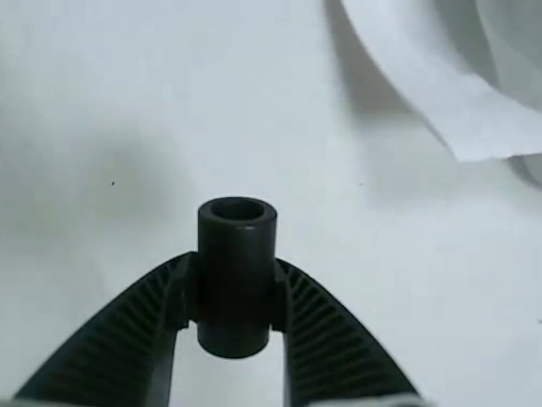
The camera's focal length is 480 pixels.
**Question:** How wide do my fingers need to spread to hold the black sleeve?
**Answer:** Approx. 0.9 in.

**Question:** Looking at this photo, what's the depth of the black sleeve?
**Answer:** Approx. 4.6 in.

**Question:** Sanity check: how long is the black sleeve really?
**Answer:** Approx. 1.7 in.

